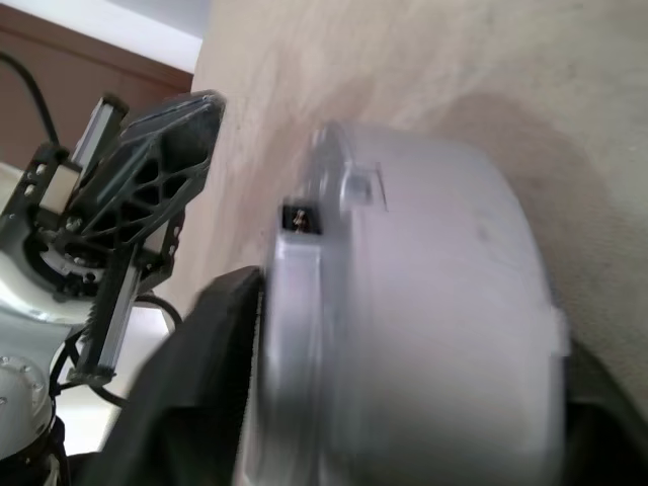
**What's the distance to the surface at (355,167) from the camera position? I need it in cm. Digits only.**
7.6

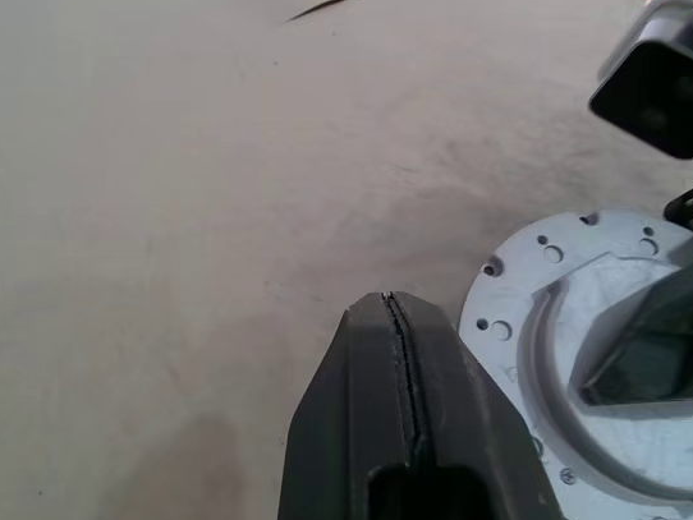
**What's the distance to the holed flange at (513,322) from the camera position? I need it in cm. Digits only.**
13.0

